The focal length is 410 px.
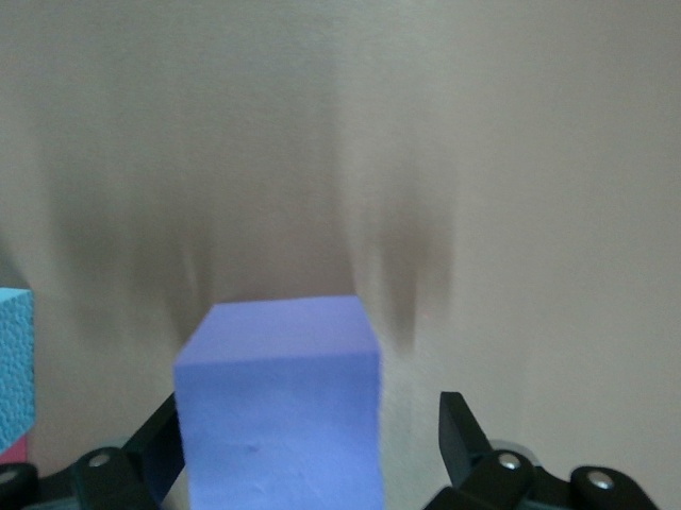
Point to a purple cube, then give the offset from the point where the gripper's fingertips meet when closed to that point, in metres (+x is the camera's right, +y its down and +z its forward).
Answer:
(279, 409), offset (-0.008, -0.021, -0.050)

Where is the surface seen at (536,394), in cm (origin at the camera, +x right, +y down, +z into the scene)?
(9.2, 6.4, 19.5)

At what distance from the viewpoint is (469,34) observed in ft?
0.527

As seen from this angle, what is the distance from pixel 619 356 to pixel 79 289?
0.243m

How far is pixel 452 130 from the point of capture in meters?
0.167

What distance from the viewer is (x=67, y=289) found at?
16.5cm

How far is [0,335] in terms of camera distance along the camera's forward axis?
14.9cm

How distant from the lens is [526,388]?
194 millimetres

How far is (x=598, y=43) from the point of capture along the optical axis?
0.166m

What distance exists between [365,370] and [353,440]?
22 mm

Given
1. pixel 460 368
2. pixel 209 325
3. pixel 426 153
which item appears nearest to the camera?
pixel 209 325

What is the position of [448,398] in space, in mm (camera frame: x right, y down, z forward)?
(36, 49, 143)

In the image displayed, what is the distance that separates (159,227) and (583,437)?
0.220m

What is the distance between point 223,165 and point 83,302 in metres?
0.080

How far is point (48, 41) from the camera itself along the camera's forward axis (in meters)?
0.148

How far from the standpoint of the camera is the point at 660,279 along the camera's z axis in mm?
190

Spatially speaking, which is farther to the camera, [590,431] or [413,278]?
[590,431]

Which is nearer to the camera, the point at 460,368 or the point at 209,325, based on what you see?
the point at 209,325
